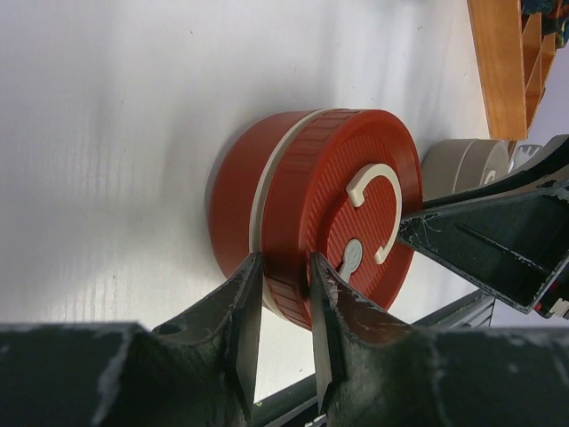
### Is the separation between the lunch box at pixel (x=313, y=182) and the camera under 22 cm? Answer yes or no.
Yes

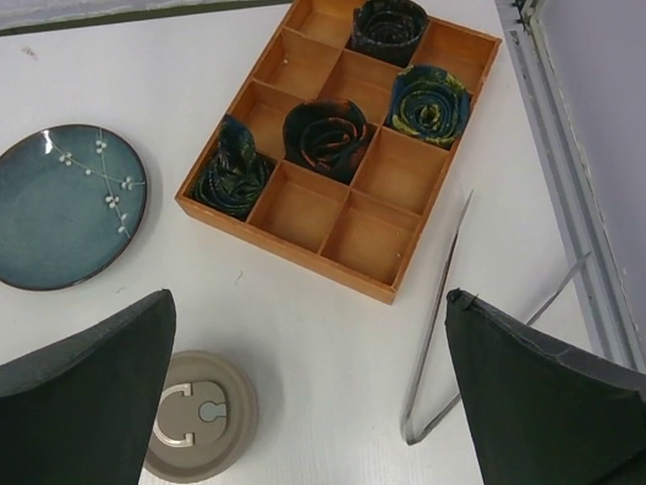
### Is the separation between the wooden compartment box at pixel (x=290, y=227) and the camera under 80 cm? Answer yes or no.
Yes

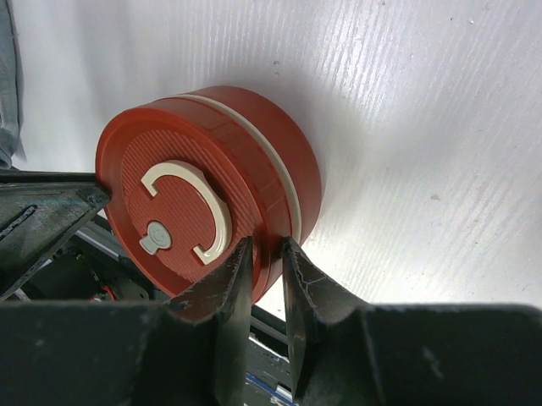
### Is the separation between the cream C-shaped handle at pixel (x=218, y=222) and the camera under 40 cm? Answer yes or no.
Yes

